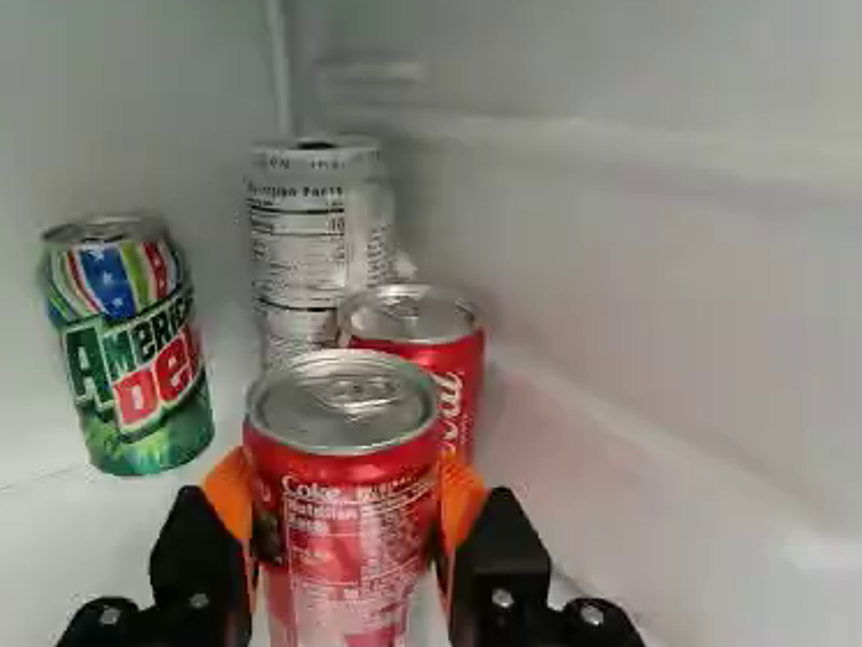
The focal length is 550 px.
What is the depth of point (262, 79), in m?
0.28
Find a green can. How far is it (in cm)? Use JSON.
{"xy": [130, 345], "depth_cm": 24.3}
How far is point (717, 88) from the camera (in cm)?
12.8
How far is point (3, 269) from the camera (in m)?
0.26
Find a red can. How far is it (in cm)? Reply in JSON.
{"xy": [340, 576], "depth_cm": 13.5}
